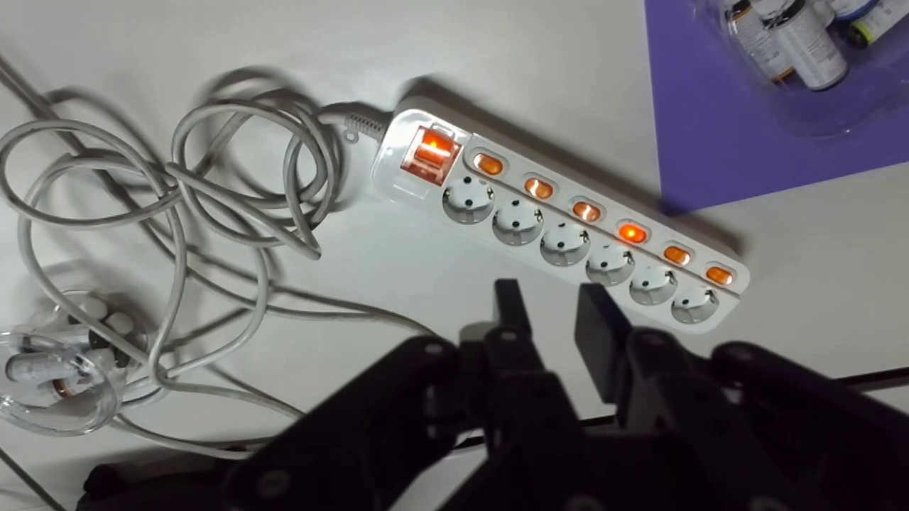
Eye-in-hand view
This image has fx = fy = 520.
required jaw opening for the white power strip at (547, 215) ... 8 cm
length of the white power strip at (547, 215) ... 31 cm
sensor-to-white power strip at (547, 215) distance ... 39 cm
